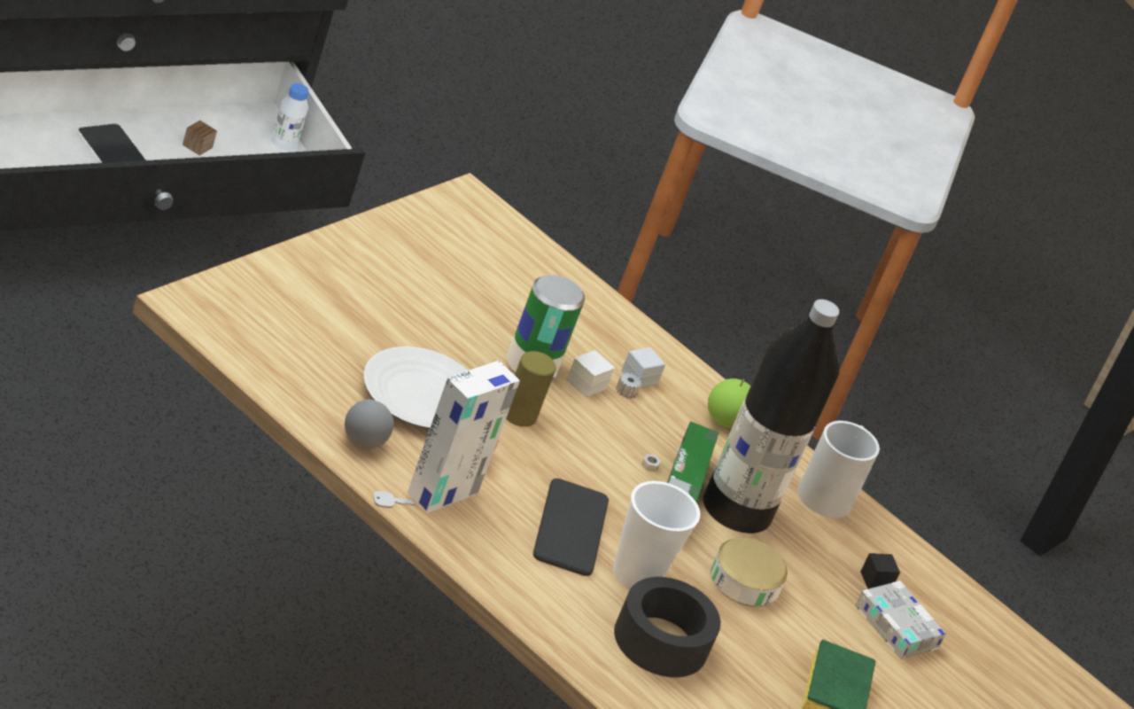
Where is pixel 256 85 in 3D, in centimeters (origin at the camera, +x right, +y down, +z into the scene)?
(-50.4, -43.7, 464.4)

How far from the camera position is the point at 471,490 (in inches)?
129.01

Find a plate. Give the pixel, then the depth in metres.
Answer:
(410, 381), 3.412 metres

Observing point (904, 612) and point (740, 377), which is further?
point (740, 377)

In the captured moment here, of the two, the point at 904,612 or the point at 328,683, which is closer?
the point at 904,612

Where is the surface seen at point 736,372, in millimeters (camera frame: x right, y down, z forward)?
(282, 30, 4743)

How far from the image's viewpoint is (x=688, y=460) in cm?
338.4

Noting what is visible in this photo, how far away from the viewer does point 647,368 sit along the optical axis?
11.557ft

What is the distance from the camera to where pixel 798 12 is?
5770mm

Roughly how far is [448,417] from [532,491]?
20.0cm

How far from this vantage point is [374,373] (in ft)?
11.114

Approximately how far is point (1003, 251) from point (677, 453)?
1986mm

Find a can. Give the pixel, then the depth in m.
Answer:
(547, 320), 3.429 m

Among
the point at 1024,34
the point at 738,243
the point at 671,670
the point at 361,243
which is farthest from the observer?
the point at 1024,34

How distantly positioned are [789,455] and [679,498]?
160 millimetres

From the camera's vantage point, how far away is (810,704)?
3.155m

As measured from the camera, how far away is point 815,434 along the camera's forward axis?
4.663 metres

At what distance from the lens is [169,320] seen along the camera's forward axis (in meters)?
3.374

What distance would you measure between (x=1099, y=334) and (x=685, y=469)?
1984mm
